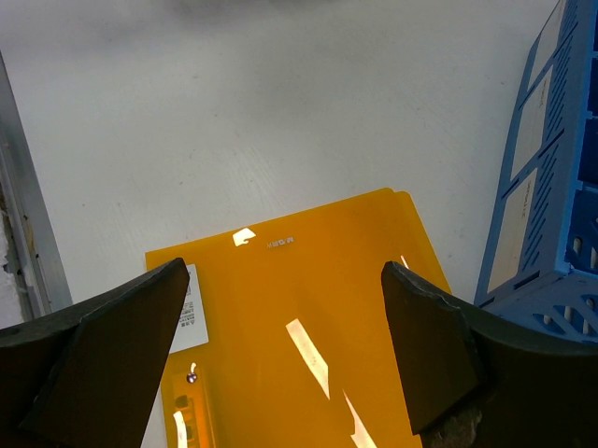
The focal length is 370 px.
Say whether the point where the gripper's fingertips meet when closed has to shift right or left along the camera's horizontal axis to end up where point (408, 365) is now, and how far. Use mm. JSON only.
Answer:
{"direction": "right", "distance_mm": 41}

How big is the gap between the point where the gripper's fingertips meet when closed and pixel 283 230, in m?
0.189

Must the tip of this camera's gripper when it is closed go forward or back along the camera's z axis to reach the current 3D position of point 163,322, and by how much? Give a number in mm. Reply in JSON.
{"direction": "back", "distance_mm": 24}

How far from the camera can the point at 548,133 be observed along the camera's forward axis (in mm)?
261

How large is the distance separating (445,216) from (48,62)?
1.688 feet

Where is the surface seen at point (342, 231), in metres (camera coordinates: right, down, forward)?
(0.039, 0.002, 0.333)

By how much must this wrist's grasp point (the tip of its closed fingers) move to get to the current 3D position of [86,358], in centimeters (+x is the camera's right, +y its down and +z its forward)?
(-4.1, 1.2, -6.9)

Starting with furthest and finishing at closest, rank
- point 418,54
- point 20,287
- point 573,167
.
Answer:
point 418,54, point 20,287, point 573,167

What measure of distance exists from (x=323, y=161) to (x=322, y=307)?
0.147 metres

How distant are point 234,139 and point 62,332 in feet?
1.100

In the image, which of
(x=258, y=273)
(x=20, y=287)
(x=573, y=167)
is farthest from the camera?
(x=20, y=287)

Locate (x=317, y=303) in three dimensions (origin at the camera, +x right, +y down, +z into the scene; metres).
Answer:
(0.015, 0.062, 0.307)

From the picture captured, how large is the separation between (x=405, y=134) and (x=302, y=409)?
27.4cm

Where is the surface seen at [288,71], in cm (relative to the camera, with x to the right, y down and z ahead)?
(-1.3, -18.3, 42.2)

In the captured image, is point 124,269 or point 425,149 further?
point 425,149

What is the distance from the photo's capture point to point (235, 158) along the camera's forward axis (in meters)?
0.379

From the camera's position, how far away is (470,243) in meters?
0.323

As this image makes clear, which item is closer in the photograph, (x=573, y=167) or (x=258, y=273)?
(x=573, y=167)

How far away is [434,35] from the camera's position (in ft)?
1.399

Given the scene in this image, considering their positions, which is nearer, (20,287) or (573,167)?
(573,167)

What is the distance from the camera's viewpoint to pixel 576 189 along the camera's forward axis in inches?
7.86

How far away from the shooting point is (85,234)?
1.171 ft

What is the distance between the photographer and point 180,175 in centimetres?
37.6

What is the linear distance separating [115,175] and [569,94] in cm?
40.1

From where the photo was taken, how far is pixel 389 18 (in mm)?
444

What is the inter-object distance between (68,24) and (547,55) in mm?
571

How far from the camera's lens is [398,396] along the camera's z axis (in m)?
0.275
